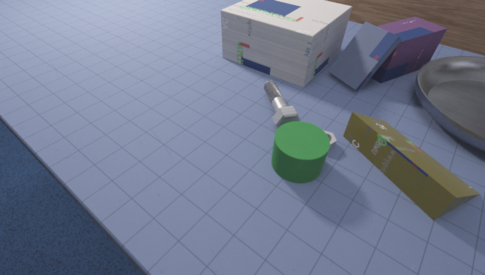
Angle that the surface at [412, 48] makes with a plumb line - 0 deg
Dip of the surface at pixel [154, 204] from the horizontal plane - 0 deg
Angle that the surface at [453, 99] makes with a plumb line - 90 deg
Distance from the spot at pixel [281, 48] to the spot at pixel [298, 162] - 18 centimetres
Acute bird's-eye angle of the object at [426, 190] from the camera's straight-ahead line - 26 deg
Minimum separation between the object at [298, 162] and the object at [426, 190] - 4 centimetres
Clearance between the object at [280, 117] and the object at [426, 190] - 5 centimetres
